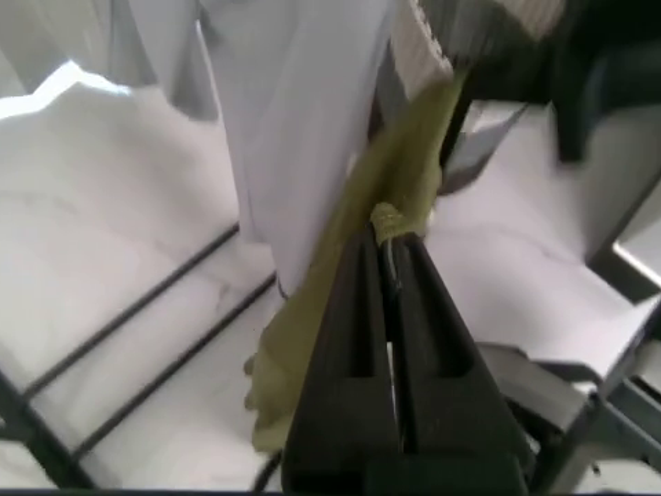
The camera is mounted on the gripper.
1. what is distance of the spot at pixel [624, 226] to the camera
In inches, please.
44.2 inches
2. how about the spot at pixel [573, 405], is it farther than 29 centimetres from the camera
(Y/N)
Y
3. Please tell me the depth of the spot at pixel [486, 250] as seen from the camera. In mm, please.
1065 millimetres
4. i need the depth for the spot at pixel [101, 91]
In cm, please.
112.5 centimetres
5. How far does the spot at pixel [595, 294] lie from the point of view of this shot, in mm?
1047 millimetres
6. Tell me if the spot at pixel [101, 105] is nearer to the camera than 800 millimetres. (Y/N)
N
